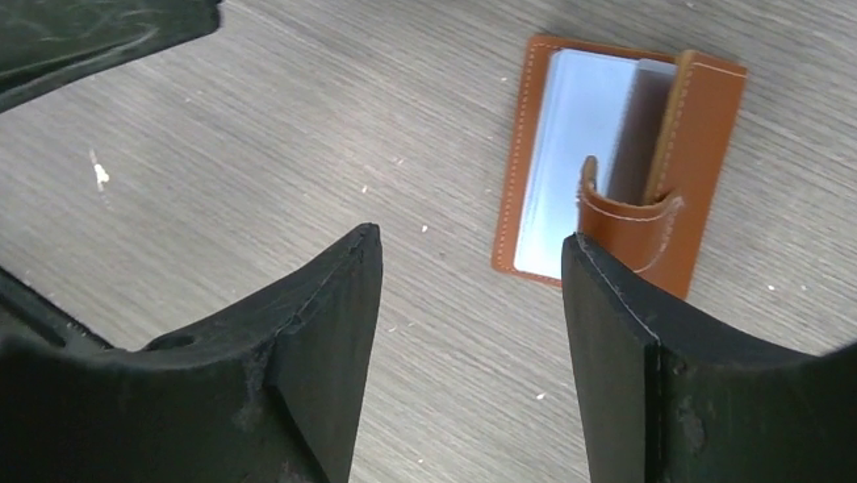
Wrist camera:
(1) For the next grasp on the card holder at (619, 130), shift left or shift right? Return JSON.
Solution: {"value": "right"}
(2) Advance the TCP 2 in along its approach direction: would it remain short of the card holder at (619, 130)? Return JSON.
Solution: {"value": true}
